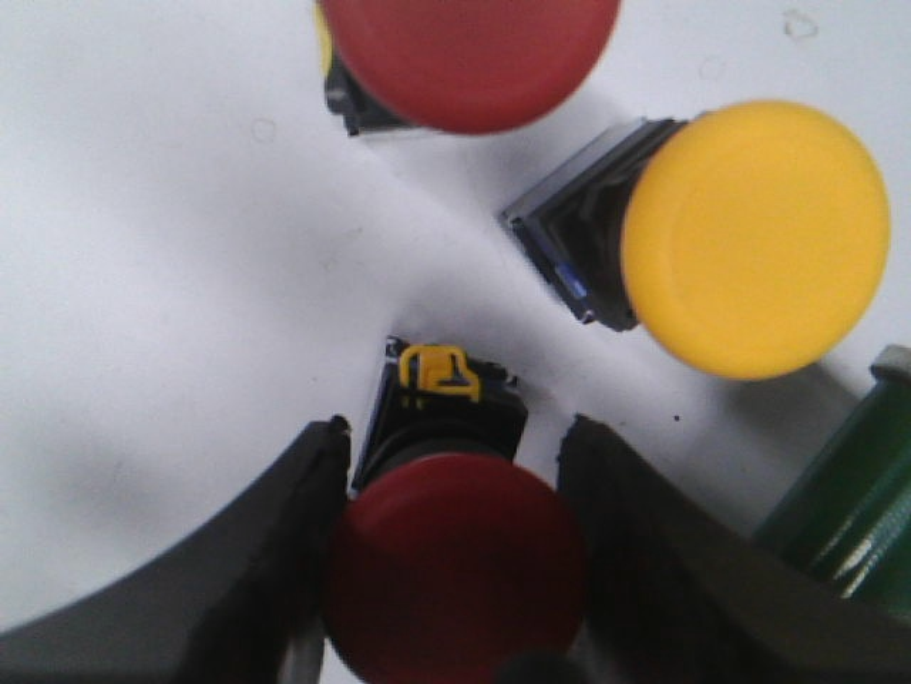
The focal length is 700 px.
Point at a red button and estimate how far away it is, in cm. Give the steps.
Location: (453, 64)
Edge pixels: (348, 66), (592, 66)
Size in the image = 592 - 348 = 244 px
Physical size ≈ 3.1 cm
Depth = focal length * physical size / size in the image = 700 * 3.1 / 244 = 8.9 cm
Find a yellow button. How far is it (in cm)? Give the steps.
Location: (757, 221)
Edge pixels: (693, 363), (819, 111)
Size in the image = sqrt((819 - 693)^2 + (363 - 111)^2) = 282 px
Physical size ≈ 3.8 cm
Depth = focal length * physical size / size in the image = 700 * 3.8 / 282 = 9.4 cm
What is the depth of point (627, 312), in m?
0.135
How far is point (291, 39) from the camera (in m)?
0.154
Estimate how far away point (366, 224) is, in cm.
16.4
